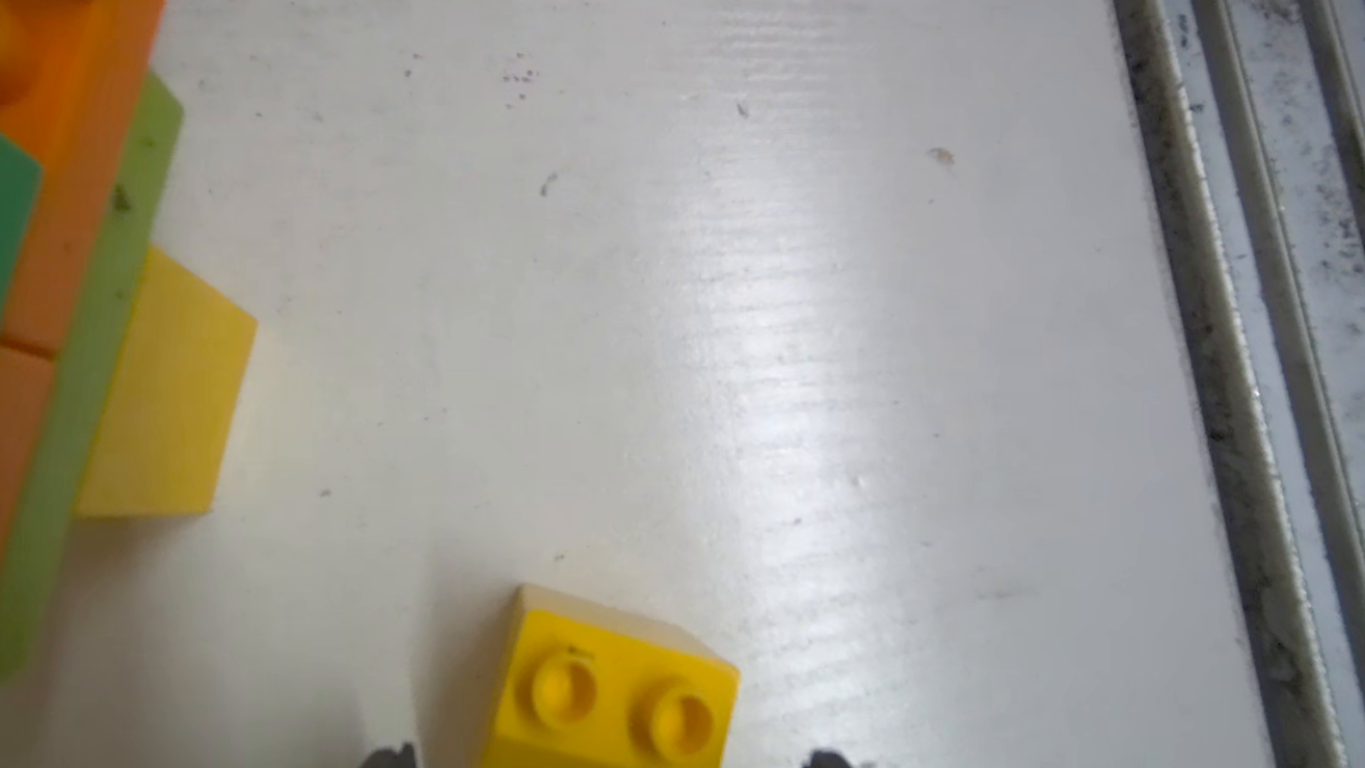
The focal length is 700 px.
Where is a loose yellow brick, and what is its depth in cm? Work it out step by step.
Position in the image: (601, 722)
Opposite edges: (494, 699), (722, 760)
Apparent size = sqrt((722 - 494)^2 + (760 - 699)^2) = 236 px
Physical size: about 3.2 cm
Distance from the camera = focal length * physical size / apparent size = 700 * 3.2 / 236 = 9.5 cm
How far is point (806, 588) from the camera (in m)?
0.130
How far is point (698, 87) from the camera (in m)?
0.139
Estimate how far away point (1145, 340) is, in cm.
14.8
